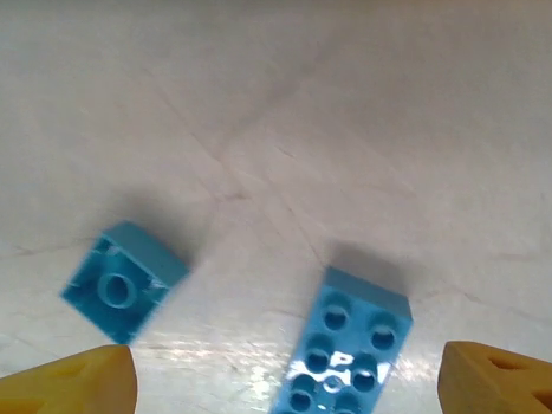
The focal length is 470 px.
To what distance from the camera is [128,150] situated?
177mm

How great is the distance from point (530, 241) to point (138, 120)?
5.71 inches

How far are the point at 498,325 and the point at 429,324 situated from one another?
0.076ft

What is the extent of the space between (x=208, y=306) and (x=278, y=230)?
0.042 meters

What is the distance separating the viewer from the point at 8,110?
0.601ft

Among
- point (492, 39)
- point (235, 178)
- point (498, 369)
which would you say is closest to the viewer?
point (498, 369)

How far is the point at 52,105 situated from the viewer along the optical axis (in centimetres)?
17.9

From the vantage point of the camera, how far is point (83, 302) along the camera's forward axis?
167 millimetres

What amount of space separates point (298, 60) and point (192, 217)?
69mm

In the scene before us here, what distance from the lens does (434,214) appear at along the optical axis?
15.9cm

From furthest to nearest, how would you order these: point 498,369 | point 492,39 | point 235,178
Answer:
point 235,178
point 492,39
point 498,369

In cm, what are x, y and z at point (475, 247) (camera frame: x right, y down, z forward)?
(6.9, 1.4, 15.9)

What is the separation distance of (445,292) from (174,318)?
103 millimetres

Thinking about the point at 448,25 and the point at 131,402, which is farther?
the point at 448,25

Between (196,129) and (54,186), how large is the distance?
0.065 m

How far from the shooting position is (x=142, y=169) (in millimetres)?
177

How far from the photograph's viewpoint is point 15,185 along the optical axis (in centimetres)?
18.9

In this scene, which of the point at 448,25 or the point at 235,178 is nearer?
the point at 448,25

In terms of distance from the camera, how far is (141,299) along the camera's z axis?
0.545 feet

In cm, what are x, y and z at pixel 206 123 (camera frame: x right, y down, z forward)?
(-2.5, -3.0, 16.9)

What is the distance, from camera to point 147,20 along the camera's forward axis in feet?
0.544

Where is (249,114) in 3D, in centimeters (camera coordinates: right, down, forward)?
(-0.9, -3.3, 16.5)
